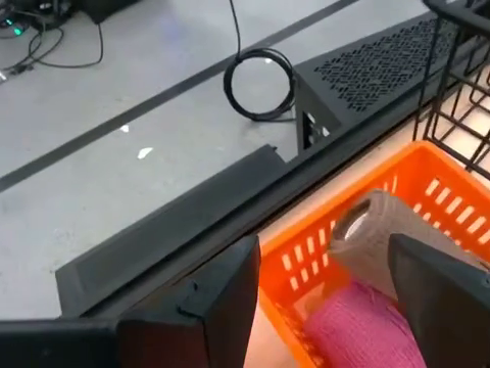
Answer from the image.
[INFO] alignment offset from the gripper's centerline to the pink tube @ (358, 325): right by 1.6 cm, then down by 4.4 cm
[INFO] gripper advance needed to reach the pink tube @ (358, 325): 1.1 cm
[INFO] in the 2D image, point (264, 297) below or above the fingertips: below
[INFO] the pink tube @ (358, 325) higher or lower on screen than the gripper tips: lower
